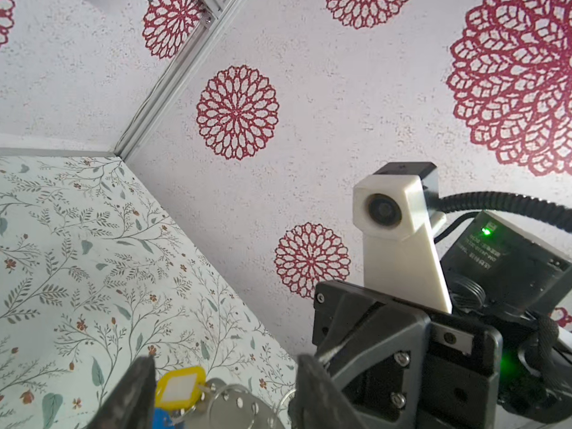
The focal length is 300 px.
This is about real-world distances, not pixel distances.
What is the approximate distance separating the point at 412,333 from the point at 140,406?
0.500 feet

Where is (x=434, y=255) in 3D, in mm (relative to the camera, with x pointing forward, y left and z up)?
(200, -83, -22)

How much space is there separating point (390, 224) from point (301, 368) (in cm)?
11.1

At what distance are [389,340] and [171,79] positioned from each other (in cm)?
71.2

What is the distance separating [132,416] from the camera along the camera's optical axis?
6.7cm

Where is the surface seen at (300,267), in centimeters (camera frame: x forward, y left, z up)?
(75.8, -2.5, -11.7)

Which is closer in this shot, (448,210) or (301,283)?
(448,210)

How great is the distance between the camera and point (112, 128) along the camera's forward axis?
0.673m

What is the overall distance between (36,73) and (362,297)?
0.564m

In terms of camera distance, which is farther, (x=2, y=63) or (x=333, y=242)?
(x=333, y=242)

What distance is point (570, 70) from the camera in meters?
0.636

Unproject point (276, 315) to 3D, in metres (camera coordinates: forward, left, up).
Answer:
(0.784, 0.032, -0.236)

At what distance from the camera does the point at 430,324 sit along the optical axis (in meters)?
0.204

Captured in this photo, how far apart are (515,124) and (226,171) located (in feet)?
1.898

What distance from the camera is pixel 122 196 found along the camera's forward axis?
23.46 inches

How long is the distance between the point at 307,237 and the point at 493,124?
16.18 inches

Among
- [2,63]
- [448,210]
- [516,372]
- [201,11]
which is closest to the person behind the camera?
[448,210]

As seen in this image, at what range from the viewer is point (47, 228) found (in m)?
0.397

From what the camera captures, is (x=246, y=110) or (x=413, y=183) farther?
(x=246, y=110)

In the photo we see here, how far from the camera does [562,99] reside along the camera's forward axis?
64.6 centimetres

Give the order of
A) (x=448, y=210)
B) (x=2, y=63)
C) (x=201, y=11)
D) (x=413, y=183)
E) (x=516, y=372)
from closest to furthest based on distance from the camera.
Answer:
(x=413, y=183) → (x=448, y=210) → (x=516, y=372) → (x=2, y=63) → (x=201, y=11)

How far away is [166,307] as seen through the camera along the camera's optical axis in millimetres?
494

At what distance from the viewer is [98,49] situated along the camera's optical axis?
1.600ft
